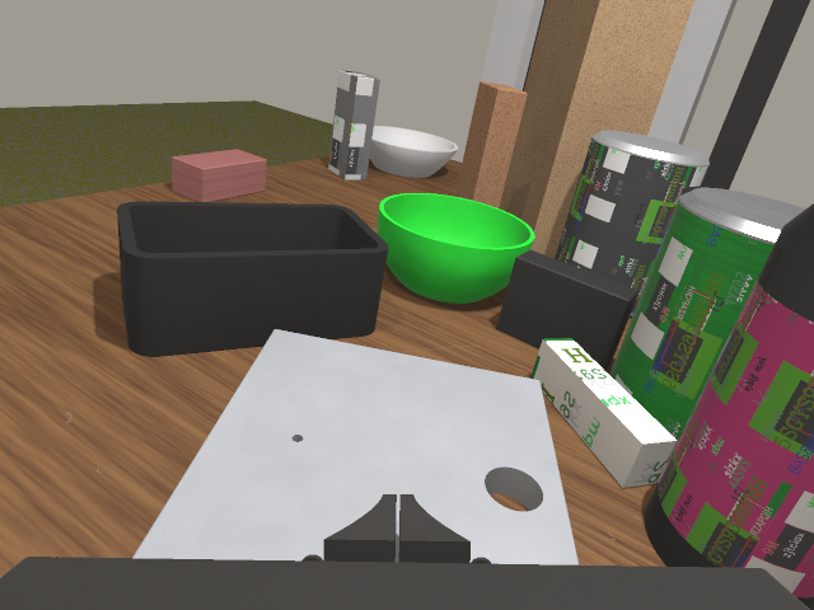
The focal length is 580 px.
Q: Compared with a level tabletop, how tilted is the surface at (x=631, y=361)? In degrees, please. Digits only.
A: 90
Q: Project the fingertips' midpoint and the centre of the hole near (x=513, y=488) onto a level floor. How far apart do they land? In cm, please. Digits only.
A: 5
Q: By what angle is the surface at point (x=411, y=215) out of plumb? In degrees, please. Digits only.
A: 9
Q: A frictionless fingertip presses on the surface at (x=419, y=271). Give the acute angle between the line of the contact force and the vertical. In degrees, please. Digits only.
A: 70
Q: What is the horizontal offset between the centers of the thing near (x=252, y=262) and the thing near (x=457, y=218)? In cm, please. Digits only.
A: 14
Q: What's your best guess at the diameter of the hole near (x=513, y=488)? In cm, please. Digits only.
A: 2
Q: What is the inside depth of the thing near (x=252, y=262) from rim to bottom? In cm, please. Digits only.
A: 4
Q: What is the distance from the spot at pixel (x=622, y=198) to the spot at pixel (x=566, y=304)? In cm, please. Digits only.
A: 9
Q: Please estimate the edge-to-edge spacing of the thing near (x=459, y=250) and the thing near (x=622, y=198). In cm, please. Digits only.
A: 3
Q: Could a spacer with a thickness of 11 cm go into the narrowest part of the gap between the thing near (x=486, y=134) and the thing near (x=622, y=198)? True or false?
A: False
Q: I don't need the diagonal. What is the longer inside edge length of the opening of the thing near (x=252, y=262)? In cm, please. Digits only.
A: 11
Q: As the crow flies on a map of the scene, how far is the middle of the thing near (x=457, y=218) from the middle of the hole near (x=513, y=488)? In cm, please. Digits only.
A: 20
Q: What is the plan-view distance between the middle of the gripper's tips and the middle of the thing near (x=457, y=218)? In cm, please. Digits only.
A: 23
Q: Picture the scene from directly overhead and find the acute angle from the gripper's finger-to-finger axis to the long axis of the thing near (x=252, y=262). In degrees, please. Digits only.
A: 26
